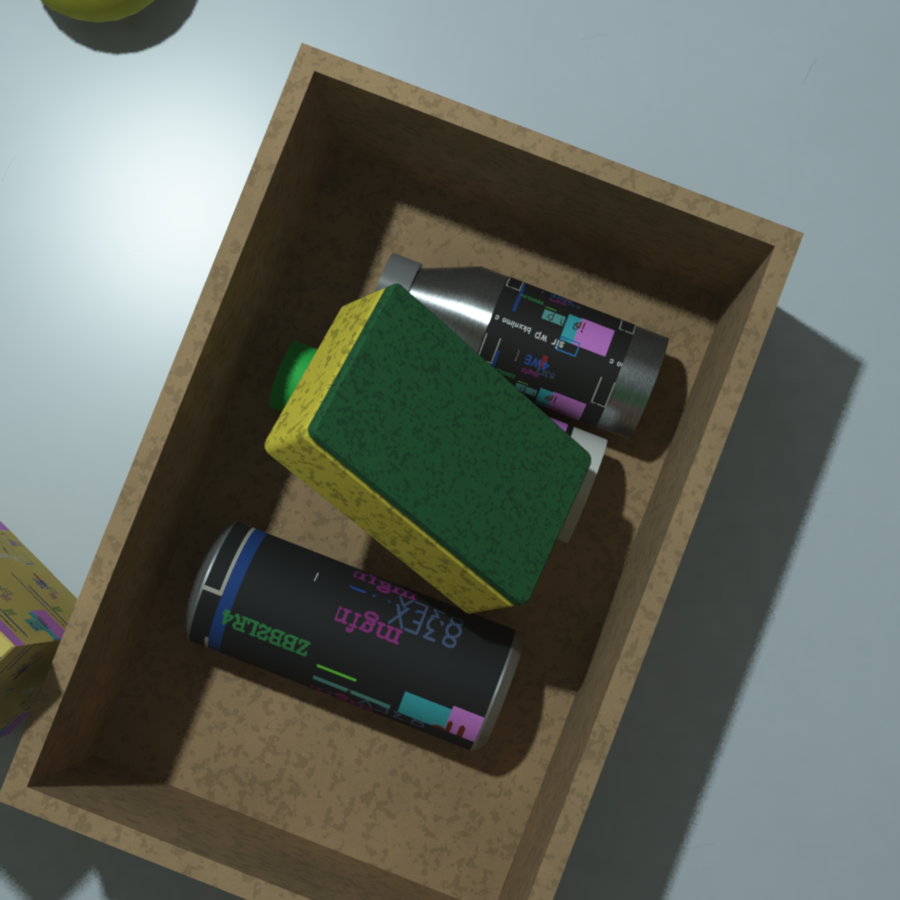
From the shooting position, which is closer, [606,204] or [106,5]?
[606,204]

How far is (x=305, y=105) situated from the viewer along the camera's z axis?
0.657 m

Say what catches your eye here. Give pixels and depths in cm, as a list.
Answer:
- sponge (431, 451): 63.2 cm
- bottle (543, 341): 71.1 cm

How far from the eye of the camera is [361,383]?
619 mm

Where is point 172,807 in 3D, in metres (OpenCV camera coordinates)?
(-0.111, 0.143, 0.695)

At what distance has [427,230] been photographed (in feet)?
2.499

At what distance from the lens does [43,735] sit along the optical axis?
0.630 meters

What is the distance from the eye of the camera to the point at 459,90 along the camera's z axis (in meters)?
0.769

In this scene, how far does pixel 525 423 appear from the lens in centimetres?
66.2

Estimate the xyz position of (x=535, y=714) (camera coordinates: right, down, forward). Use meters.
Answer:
(0.037, 0.113, 0.745)

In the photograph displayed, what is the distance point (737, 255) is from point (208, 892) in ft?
1.142

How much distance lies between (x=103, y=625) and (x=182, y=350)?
0.358 feet

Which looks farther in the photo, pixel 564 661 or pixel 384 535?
pixel 564 661

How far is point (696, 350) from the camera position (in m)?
0.757

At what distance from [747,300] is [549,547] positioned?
12.2 centimetres

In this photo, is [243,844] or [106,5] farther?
[106,5]

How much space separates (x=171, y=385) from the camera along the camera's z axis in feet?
2.097

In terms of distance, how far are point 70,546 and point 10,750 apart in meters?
0.091
